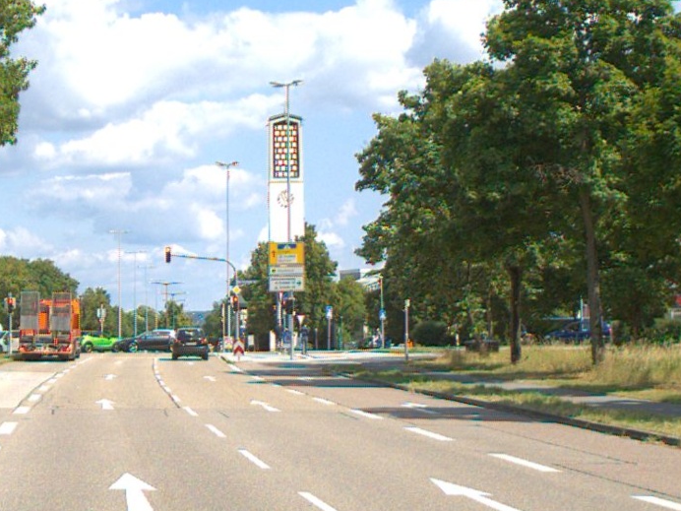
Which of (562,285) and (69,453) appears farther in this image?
(562,285)

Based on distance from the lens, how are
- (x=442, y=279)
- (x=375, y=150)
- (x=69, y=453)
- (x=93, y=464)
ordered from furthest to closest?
(x=442, y=279)
(x=375, y=150)
(x=69, y=453)
(x=93, y=464)

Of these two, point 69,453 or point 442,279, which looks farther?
point 442,279

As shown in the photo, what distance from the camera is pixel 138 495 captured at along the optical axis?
1514 cm

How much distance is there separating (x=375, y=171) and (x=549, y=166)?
41.8 feet

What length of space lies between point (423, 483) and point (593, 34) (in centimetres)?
3142

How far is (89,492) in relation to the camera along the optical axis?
15.3 metres

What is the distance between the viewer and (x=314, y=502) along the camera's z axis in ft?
49.5

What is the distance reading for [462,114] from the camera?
50256mm

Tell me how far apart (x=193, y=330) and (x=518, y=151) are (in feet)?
106

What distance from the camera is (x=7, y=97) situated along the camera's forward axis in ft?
134

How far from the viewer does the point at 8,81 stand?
4028 centimetres

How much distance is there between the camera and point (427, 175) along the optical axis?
5777 cm

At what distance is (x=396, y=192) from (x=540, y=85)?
12.7 m

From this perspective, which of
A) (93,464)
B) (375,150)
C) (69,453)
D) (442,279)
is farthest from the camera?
(442,279)

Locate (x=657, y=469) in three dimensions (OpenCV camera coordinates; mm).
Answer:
(3869, 2516, 20238)

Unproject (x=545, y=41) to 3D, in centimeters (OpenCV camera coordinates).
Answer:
(573, -575, 4664)

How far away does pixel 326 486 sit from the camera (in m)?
16.8

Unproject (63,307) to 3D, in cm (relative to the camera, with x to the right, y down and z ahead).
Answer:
(-1316, 234, 7505)

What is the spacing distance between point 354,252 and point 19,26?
36.2m

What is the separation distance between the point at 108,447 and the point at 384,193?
4117cm

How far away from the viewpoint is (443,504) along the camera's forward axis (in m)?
15.3
